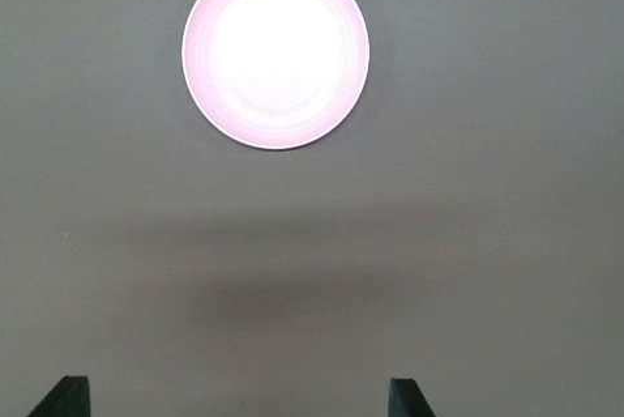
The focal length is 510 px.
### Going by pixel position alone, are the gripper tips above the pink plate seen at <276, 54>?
no

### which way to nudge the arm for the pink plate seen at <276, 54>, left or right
right

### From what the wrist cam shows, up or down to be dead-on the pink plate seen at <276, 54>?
up

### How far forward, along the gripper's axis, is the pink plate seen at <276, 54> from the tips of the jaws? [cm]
roughly 40.3 centimeters

